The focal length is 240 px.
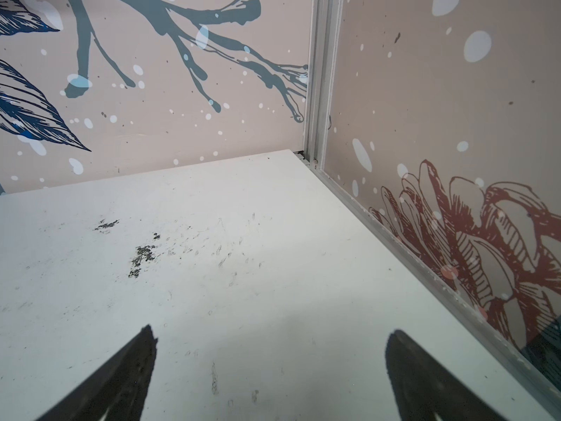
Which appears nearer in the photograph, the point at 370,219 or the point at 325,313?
the point at 325,313

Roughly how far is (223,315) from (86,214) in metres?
0.27

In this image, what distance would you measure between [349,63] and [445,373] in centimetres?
42.3

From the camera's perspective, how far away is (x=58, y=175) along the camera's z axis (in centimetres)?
39.9

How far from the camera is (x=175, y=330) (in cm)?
21.0

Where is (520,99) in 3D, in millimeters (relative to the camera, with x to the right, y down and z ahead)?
(196, -85, 200)

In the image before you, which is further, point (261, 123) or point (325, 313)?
point (261, 123)

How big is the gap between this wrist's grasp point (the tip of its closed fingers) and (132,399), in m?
0.05

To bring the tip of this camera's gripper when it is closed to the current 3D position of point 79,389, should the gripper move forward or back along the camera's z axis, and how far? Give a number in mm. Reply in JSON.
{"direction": "back", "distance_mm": 31}

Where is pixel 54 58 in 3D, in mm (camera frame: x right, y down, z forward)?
(-332, -208, 329)

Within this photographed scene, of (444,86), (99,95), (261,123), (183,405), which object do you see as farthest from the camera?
(261,123)

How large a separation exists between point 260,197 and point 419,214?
0.22 m

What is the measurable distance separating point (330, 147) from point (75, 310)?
0.46 metres

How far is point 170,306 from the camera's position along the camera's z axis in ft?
0.75

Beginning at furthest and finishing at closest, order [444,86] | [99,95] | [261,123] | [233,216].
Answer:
[261,123], [99,95], [233,216], [444,86]

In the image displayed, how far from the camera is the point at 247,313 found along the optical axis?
225 mm

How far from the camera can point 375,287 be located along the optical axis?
0.25 m

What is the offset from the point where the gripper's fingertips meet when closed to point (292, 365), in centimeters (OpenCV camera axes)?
(1.4, 6.7, 9.8)

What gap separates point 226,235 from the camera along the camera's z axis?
11.98 inches

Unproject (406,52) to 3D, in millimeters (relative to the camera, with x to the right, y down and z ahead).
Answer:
(150, -177, 286)

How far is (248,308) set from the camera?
0.751 ft

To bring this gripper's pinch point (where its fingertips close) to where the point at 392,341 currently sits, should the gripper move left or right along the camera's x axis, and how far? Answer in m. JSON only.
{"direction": "right", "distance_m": 0.047}

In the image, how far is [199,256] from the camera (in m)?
0.28

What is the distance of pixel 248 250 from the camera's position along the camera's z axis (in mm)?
286

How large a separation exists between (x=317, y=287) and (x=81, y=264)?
0.881ft

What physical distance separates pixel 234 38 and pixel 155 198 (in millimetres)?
283
